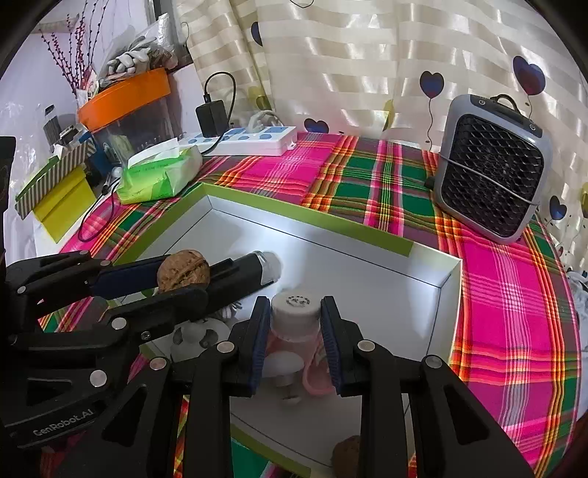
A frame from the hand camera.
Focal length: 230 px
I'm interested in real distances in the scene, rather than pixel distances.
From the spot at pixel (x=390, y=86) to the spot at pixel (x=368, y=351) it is 36.0 cm.
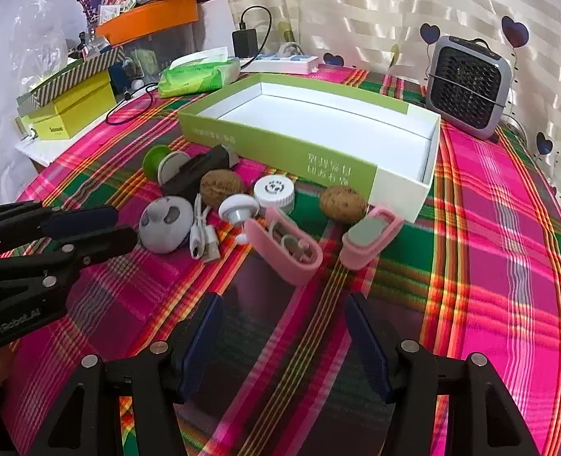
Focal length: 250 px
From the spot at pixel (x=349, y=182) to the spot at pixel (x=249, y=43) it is 44.0 cm.
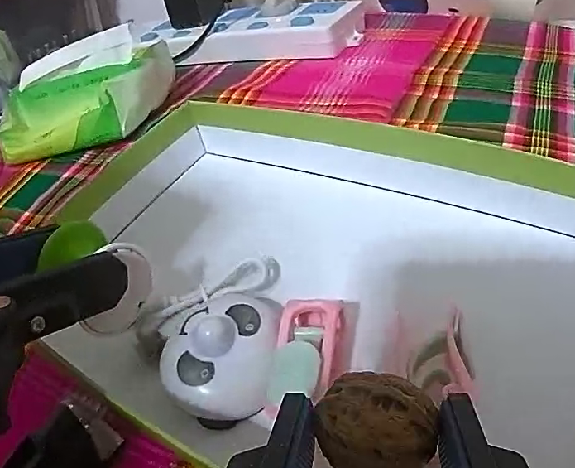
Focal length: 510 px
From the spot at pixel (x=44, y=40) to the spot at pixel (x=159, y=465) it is 53.7 cm.
